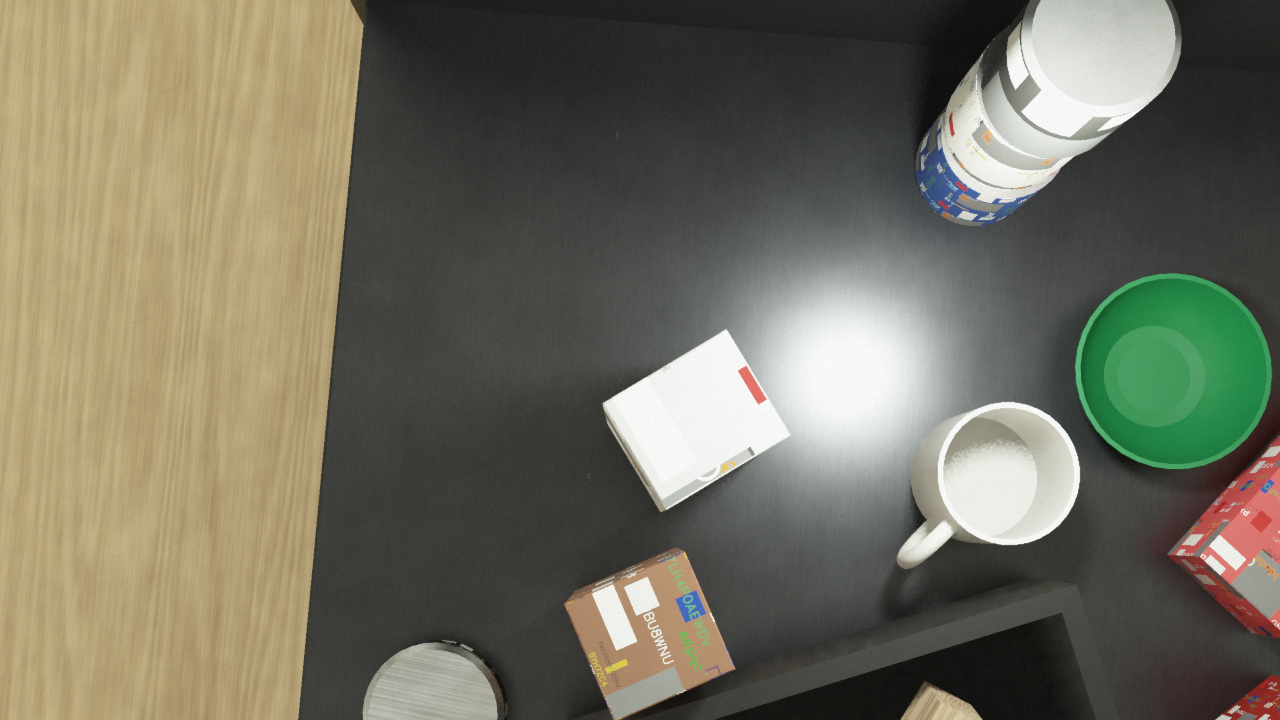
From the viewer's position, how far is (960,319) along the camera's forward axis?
3.931 feet

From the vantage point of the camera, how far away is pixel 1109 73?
0.876m

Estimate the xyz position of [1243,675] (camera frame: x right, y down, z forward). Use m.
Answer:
(0.372, 0.195, 1.180)

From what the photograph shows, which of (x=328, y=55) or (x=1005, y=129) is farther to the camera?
(x=328, y=55)

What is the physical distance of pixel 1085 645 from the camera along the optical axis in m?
1.062

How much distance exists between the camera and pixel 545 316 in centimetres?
119.7

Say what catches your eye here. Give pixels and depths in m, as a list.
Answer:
- mug (991,479): 1.186 m
- box (648,633): 0.985 m

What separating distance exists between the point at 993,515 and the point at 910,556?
0.101 m

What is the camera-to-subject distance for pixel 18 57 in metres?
2.128

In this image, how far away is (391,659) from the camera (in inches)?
45.15

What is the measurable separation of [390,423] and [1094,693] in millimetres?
452

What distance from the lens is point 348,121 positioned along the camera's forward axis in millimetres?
2123

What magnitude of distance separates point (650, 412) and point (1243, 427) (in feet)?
1.289

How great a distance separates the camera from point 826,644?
1158mm

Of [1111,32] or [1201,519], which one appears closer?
[1111,32]

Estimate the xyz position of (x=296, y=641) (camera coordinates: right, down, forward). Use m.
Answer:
(-0.372, 0.305, 2.074)

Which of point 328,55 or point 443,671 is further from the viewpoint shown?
point 328,55

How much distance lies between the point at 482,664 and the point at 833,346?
0.292 m
